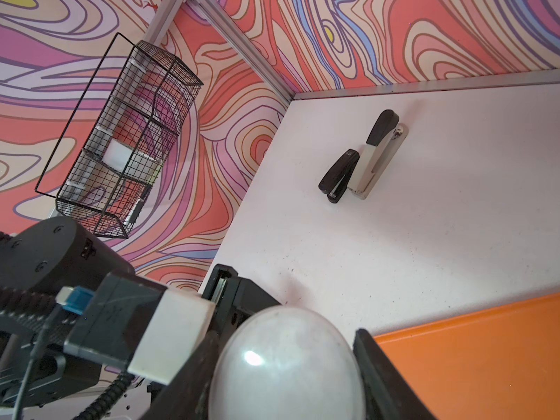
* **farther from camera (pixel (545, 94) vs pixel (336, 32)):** Pixel (336, 32).
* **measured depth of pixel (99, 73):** 52.6 cm.
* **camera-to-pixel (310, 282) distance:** 46.5 cm.
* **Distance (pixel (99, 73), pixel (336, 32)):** 51.6 cm.
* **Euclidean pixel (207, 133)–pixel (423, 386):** 70.3 cm.
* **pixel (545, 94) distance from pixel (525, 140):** 6.8 cm.
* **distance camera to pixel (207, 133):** 69.9 cm.
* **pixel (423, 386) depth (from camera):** 29.1 cm.
